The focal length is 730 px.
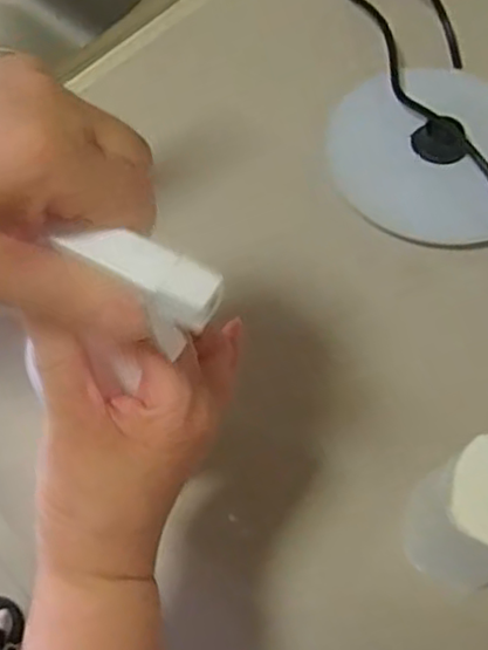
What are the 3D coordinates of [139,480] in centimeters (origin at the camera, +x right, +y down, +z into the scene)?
(-4.1, 5.7, 27.3)

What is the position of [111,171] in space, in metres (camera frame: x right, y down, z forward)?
(-0.042, -0.048, 0.220)

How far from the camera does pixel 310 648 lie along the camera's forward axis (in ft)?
1.334

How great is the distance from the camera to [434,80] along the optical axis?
57.4cm

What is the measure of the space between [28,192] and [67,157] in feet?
0.051

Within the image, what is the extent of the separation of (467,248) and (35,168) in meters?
0.386

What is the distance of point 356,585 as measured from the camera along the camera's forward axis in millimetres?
423

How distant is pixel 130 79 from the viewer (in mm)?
597

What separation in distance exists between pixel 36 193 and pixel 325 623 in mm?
301

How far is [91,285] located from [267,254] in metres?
0.290

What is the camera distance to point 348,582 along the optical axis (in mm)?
423

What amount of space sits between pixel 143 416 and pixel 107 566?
0.186 feet

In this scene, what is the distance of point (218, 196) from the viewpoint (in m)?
0.537

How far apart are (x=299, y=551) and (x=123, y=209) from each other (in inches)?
10.36

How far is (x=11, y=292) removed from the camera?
0.225m

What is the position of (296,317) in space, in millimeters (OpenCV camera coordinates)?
(30, -7, 497)

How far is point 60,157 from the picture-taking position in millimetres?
204

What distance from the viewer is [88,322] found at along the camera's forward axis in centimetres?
23.5
